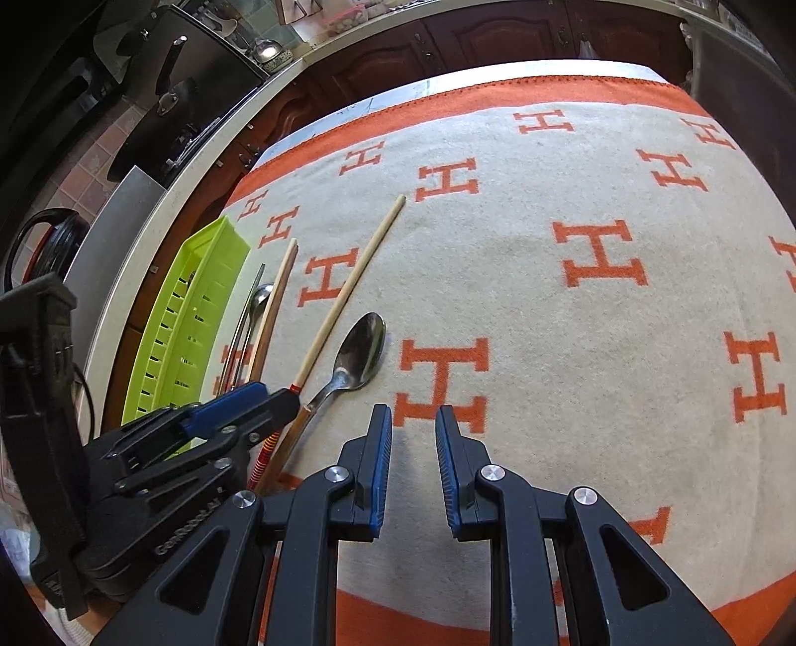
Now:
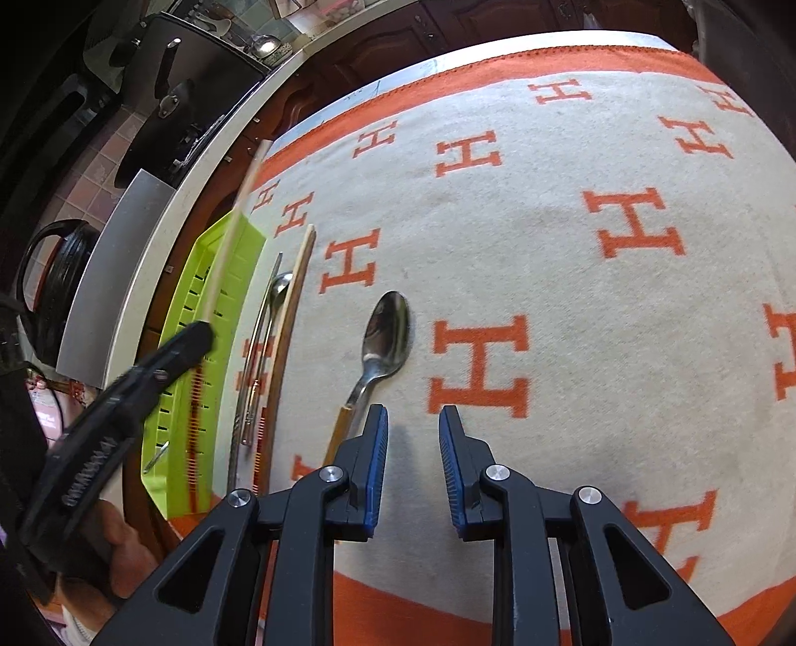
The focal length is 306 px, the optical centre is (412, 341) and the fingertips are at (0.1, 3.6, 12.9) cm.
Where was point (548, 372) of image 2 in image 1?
[506, 392]
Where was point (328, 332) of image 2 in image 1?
[304, 344]
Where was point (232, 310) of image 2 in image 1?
[213, 316]
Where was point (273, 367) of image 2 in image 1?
[250, 375]
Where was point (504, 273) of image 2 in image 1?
[471, 297]
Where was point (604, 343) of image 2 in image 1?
[560, 367]
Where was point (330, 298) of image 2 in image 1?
[307, 312]
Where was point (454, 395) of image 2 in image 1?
[418, 410]
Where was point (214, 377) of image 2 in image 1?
[192, 380]
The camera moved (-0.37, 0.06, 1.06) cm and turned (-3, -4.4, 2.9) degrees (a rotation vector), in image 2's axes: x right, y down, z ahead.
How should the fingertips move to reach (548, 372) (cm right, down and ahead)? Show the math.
Match in image 1: (506, 392)
Lens distortion: too large to triangulate
Depth: about 11.8 cm
Right of the camera: about 5.7 cm
Down from the camera: about 1.3 cm
Offset = (right, down, depth) - fingertips = (5.7, 1.3, 11.8) - (0.1, 3.6, 12.9) = (5.6, -2.3, -1.1) cm
Would the fingertips close on that exact spot? no
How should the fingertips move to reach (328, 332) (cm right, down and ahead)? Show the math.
Match in image 1: (304, 344)
Lens distortion: small
Without the rotation = (304, 344) rotated by (3, 4.4, -2.9) degrees = (330, 333)
Parallax in x = 330 - 328 = 2 px, too small to triangulate
Depth: about 18.7 cm
Right of the camera: about -5.3 cm
Down from the camera: about -0.6 cm
Offset = (right, down, depth) - fingertips = (-5.3, -0.6, 18.7) - (0.1, 3.6, 12.9) = (-5.4, -4.2, 5.8) cm
Would the fingertips close on that exact spot? no
